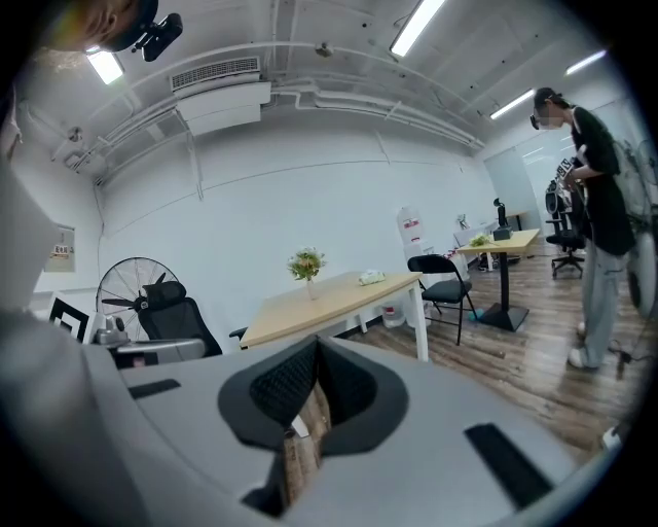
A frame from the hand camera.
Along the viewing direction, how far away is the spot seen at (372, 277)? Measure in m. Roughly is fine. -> 0.9
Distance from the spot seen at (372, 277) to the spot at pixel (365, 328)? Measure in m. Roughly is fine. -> 1.0
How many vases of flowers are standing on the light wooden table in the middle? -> One
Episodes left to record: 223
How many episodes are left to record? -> There are 223 episodes left to record.
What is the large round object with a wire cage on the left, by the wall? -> A large fan
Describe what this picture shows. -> A fisheye view of a white-walled room with exposed ceiling pipes, wooden tables, black chairs, a large fan and a person in a dark top standing on the right, with a grey and black gripper in the foreground.
